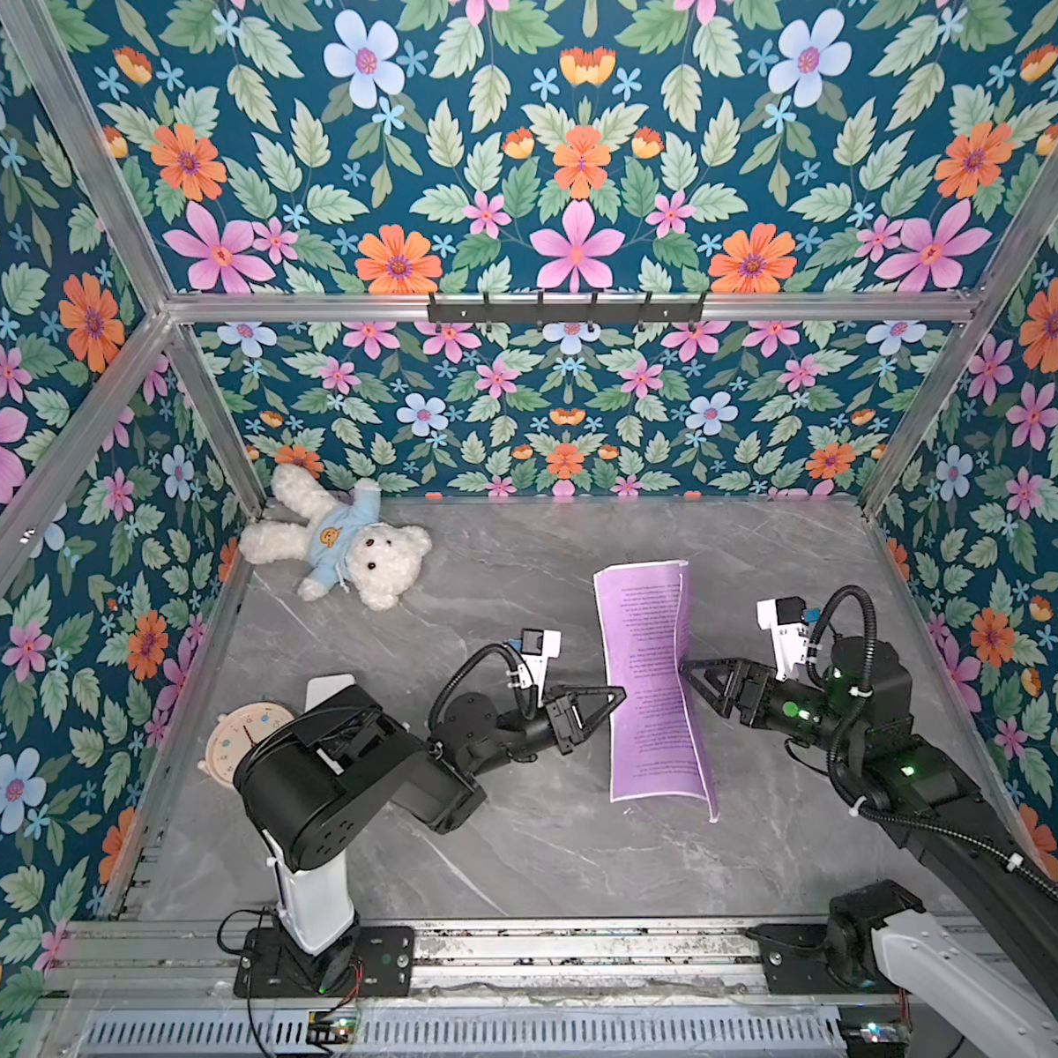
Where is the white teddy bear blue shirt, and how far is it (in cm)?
(343, 540), 105.1 cm
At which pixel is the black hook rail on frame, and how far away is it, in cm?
(487, 312), 93.0 cm
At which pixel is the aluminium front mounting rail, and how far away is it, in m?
(122, 968), 0.763 m
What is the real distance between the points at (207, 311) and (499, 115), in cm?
49.5
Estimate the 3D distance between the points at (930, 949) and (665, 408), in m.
0.818
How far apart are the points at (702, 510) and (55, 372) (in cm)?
100.8
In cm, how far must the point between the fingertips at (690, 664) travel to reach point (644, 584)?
11.8
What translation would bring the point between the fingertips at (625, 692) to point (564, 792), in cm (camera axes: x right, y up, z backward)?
-6.8, -15.8, -10.3
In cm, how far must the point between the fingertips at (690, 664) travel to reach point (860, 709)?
21.3
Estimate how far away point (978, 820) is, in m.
0.525
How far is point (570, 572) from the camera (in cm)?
112.9
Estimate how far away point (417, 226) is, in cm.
86.9
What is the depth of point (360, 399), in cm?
109.4
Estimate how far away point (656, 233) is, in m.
0.884
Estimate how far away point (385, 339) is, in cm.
100.6
